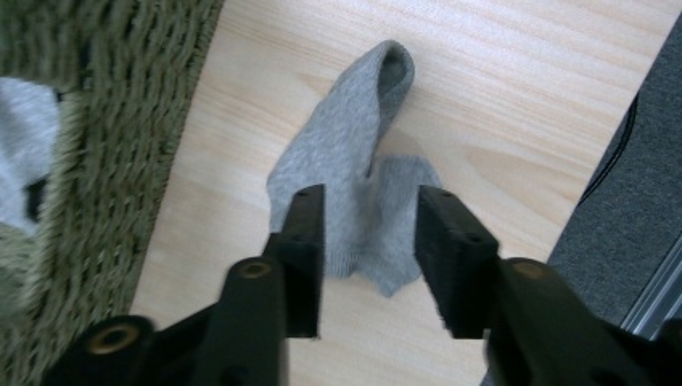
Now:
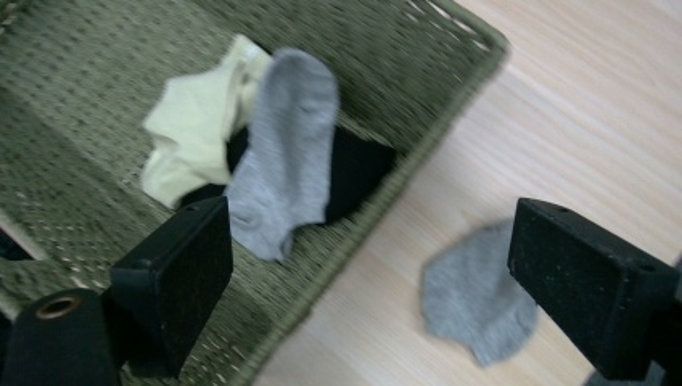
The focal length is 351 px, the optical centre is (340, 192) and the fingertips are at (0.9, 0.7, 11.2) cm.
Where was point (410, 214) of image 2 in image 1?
[228, 106]
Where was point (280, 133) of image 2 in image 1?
out of view
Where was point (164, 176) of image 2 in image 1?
out of view
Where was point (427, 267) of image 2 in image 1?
[270, 180]
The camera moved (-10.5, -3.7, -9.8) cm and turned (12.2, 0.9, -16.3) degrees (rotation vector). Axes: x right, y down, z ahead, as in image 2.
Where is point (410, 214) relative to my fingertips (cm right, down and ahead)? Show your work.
In image 1: (228, 106)
Lens distortion: small
Without the rotation = (228, 106) rotated by (-12.2, -0.9, 16.3) degrees = (244, 154)
Shift in x = 244 - 410 = -166 px
Pixels from centre = 244 - 340 = -96 px
Depth = (focal length * move right - pixels from centre * move ahead) / shift = (351 * (-10.5) - (-96) * (-9.8)) / (-166) = (-3685.5 - 940.8) / (-166) = -4626.3 / (-166) = 27.9 cm
Right of the camera = (x - centre x) * depth / focal length = (410 - 340) * 27.9 / 351 = 5.6 cm
Down from the camera = (y - centre y) * depth / focal length = (214 - 192) * 27.9 / 351 = 1.7 cm
Offset = (right, down, depth) - fingertips = (5.6, 1.7, 27.9) - (0.9, 0.7, 11.2) = (4.7, 1.0, 16.7) cm
Would the fingertips close on that exact spot? no
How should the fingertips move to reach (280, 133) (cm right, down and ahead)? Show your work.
In image 1: out of view, so can't triangulate
Depth ≈ 22.5 cm
Right of the camera = (x - centre x) * depth / focal length = (280 - 340) * 22.5 / 351 = -3.8 cm
Down from the camera = (y - centre y) * depth / focal length = (133 - 192) * 22.5 / 351 = -3.8 cm
Offset = (right, down, depth) - fingertips = (-3.8, -3.8, 22.5) - (0.9, 0.7, 11.2) = (-4.7, -4.5, 11.3) cm
Would the fingertips close on that exact spot? no
